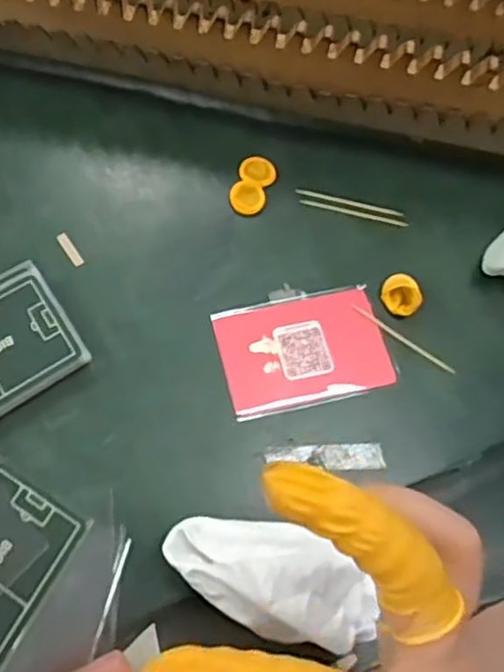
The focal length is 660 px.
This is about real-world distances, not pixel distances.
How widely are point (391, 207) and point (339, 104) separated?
6.8cm

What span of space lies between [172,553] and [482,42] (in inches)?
12.71

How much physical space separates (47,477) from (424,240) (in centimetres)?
24.1

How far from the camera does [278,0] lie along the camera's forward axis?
37.1cm

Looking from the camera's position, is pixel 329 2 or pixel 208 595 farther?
pixel 329 2

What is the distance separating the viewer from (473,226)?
395 mm

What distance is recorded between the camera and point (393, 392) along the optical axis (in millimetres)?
358

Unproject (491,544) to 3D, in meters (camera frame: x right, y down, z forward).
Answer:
(0.113, 0.097, 0.353)

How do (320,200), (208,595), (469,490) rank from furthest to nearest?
(320,200) > (469,490) > (208,595)

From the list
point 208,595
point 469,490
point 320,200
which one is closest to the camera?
point 208,595

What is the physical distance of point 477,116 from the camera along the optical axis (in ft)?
1.20

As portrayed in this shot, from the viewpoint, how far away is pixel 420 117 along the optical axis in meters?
0.37

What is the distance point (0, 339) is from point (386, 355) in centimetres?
19.9

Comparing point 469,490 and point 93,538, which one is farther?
point 469,490

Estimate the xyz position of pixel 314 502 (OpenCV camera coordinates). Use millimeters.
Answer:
(15, 42, 184)

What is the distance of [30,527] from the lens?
0.31 m

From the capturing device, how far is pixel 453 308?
375 mm

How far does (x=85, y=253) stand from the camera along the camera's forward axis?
36.0cm

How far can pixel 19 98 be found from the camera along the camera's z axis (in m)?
0.40

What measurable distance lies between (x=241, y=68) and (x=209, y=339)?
0.15 meters

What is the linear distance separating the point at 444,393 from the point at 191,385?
0.13 meters

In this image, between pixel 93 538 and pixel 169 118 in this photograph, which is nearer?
pixel 93 538

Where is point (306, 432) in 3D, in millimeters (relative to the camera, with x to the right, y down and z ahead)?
(26, 47, 350)
